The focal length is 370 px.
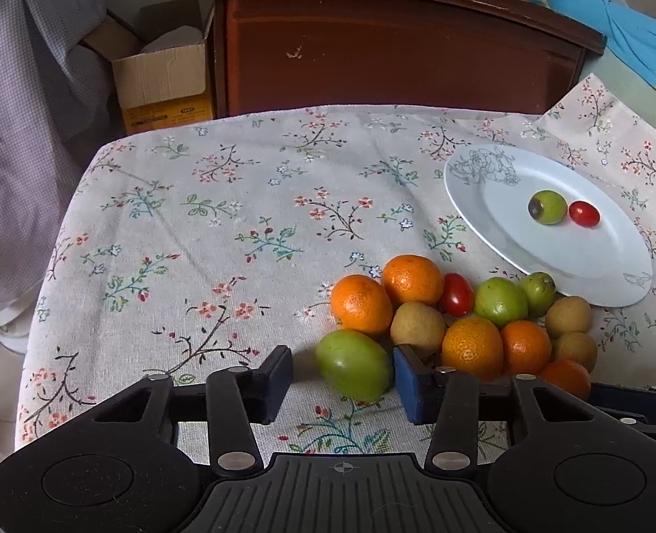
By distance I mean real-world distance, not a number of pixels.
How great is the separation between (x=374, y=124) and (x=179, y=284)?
241mm

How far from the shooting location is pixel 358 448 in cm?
14.3

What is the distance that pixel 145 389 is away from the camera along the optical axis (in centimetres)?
9.2

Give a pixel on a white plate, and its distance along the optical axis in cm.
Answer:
(564, 271), 22.2 cm

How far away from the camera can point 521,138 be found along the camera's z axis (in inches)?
14.78

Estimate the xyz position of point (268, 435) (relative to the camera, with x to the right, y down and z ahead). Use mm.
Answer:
(-26, 72, 144)

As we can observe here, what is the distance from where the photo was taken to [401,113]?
1.168 ft

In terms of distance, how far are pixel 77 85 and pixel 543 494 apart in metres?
0.508

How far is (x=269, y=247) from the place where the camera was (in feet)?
0.740

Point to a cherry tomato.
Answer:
(457, 293)

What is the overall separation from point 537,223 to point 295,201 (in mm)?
192

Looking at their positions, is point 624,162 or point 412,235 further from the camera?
point 624,162

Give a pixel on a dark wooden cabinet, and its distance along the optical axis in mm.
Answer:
[393,45], 312 mm

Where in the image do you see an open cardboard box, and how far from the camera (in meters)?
[162, 79], 0.387 meters

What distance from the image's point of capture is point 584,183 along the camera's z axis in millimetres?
303

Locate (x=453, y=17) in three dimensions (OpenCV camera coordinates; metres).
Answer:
(0.124, -0.253, 0.293)

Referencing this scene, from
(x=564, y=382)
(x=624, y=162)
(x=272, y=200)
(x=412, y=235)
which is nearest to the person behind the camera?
(x=564, y=382)

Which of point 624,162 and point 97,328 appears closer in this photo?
point 97,328

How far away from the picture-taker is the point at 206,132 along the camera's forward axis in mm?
314

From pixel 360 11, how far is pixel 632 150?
0.347 meters

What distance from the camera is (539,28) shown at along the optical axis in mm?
295
